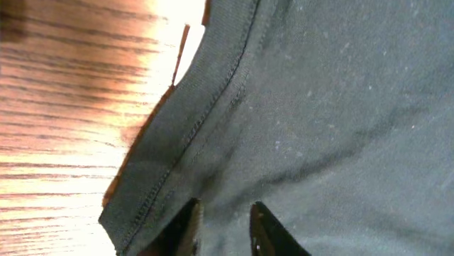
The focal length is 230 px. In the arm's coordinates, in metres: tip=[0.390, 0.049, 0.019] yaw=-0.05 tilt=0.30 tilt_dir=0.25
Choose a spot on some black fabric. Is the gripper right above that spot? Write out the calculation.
Black fabric: pixel (301, 124)
Spot straight below the gripper: (210, 173)
Error right in the image ≈ 0.051 m
Error up in the image ≈ 0.023 m
Image right, in the arm's axes = (cos(yaw), sin(yaw)) = (cos(-0.05), sin(-0.05)) = (0.999, -0.050)
Image up, in the arm's axes = (-sin(yaw), cos(yaw)) = (0.050, 0.999)
Move = error right × image right + error up × image up = 0.051 × (0.999, -0.050) + 0.023 × (0.050, 0.999) = (0.052, 0.020) m
Goal = tip + move = (0.390, 0.049) + (0.052, 0.020) = (0.442, 0.069) m
Distance to move = √(0.052² + 0.020²) = 0.056 m
Lined up (within 0.02 m)? 0.056 ≥ 0.02, so no
